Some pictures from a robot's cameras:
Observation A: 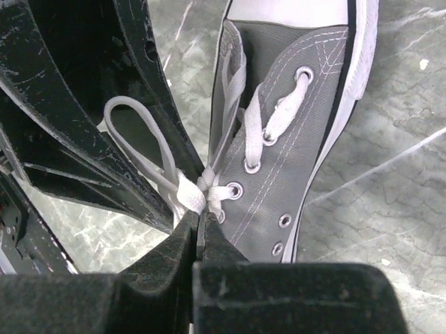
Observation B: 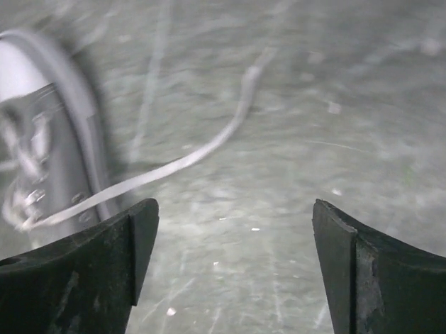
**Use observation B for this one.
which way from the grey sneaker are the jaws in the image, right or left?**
Right

